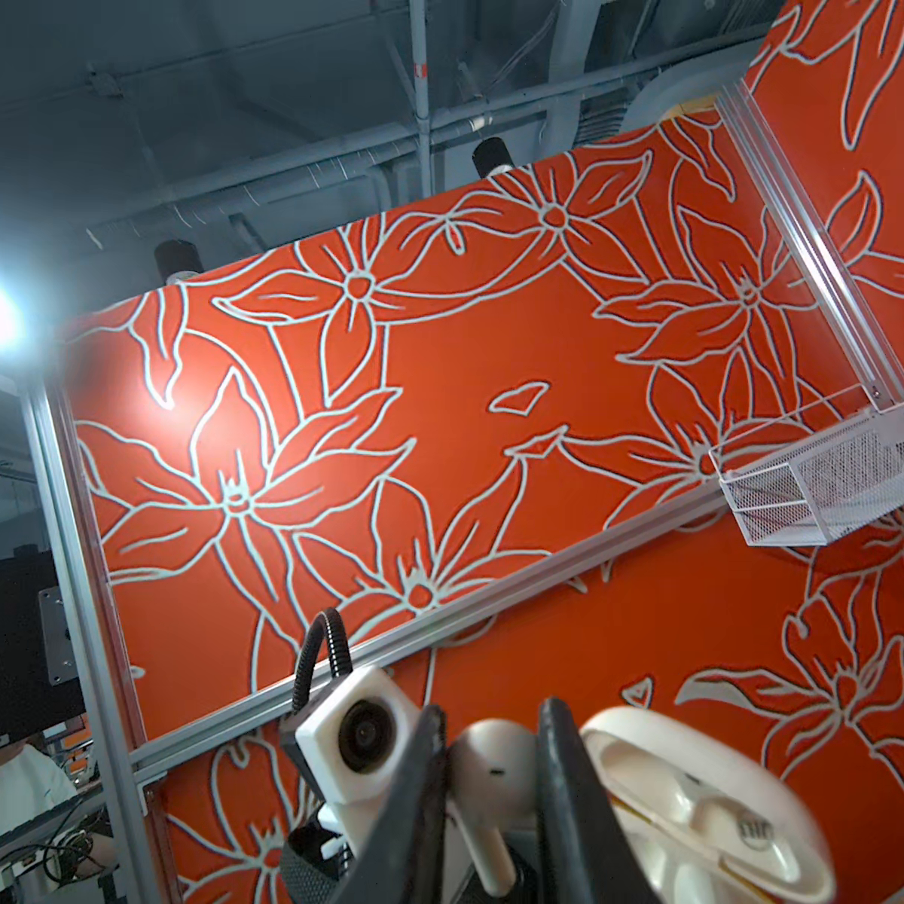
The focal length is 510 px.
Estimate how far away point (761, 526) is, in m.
0.614
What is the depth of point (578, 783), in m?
0.068
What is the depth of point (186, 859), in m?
0.539
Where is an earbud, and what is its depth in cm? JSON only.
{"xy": [493, 751], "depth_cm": 7.8}
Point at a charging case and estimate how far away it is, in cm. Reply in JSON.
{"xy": [724, 836], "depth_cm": 10.7}
